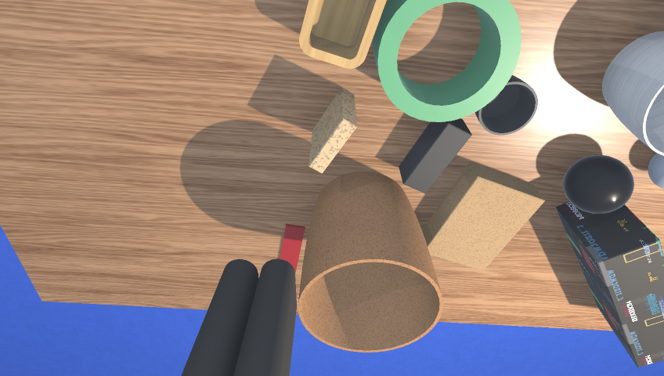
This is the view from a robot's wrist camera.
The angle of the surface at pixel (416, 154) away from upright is 0 degrees.
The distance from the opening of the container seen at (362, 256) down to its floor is 13.0 cm.
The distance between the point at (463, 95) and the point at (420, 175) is 8.5 cm.
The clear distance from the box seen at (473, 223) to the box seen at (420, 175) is 3.5 cm.
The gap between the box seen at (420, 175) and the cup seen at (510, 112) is 1.1 cm.
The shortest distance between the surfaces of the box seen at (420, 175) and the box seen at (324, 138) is 7.8 cm.
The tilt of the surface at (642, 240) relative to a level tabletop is 89 degrees.
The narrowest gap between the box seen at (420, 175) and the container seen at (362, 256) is 1.2 cm.
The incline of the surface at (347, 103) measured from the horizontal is 90 degrees.
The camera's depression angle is 55 degrees.
